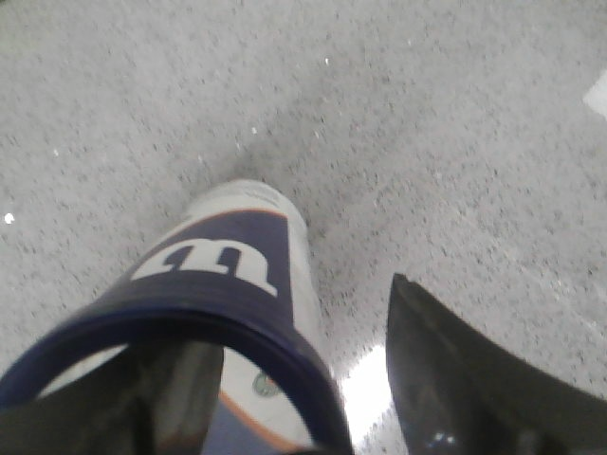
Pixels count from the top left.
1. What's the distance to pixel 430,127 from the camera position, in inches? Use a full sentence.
Pixel 430,127 lies at roughly 13 in from the camera.
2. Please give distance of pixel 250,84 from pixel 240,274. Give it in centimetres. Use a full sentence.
Going straight from pixel 250,84 to pixel 240,274 covers 25 cm.
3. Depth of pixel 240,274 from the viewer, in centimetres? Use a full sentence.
The camera sees pixel 240,274 at a depth of 11 cm.
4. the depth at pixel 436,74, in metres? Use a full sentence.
The camera sees pixel 436,74 at a depth of 0.35 m.
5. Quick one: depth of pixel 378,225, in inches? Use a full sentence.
The camera sees pixel 378,225 at a depth of 12 in.
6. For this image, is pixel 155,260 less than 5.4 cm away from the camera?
no
